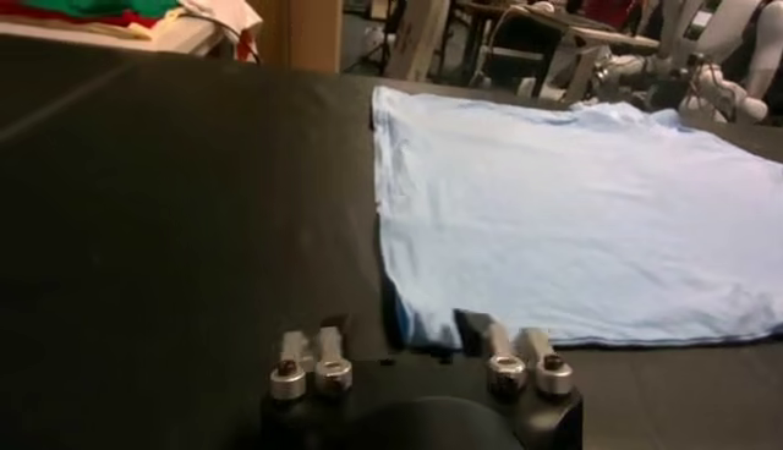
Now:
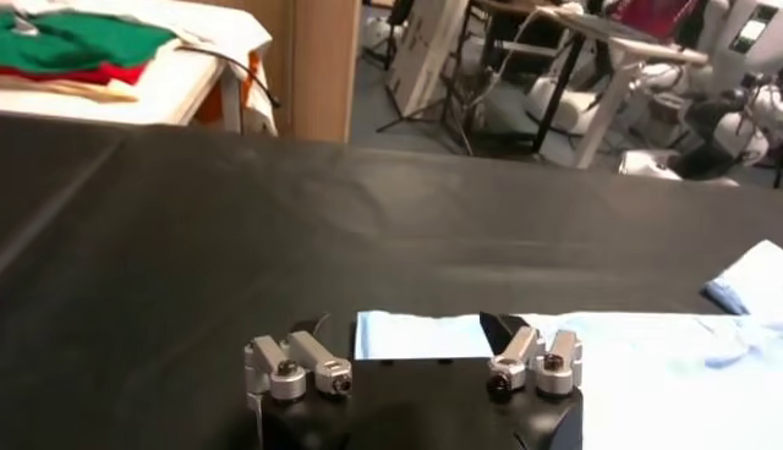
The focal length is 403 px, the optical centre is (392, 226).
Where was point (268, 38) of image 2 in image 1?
[259, 20]
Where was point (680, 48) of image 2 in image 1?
[632, 34]
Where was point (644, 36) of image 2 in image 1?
[603, 26]
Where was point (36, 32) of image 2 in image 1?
out of view
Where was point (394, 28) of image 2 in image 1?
[388, 36]
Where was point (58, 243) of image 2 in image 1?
[98, 97]
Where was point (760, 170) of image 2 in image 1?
hidden
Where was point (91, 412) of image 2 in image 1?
[122, 154]
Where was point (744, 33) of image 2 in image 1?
[695, 22]
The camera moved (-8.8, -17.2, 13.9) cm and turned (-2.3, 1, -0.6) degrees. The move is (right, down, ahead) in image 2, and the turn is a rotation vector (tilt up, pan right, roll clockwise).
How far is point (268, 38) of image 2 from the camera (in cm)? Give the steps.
In image 1: (259, 20)
Lens distortion: small
Corrected for the turn = (259, 20) rotated by (2.3, -1, 0.6) degrees = (250, -4)
Shift in y = -4 − 38 = -42 px
Pixels from centre = -4 − 226 = -230 px
Depth = (focal length × move down − pixels from centre × move ahead) / shift = (403 × (-17.2) − (-230) × 13.9) / (-42) = (-6931.6 − (-3197)) / (-42) = -3734.6 / (-42) = 88.9 cm
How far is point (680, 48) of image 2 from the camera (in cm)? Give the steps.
In image 1: (632, 34)
Lens distortion: small
Corrected for the turn = (632, 34) rotated by (2.3, -1, 0.6) degrees = (629, 18)
Shift in x = 629 − 680 = -51 px
Pixels from centre = 629 − 392 = 237 px
Depth = (focal length × move right − pixels from centre × move ahead) / shift = (403 × (-8.8) − 237 × 13.9) / (-51) = (-3546.4 − 3294.3) / (-51) = -6840.7 / (-51) = 134.1 cm
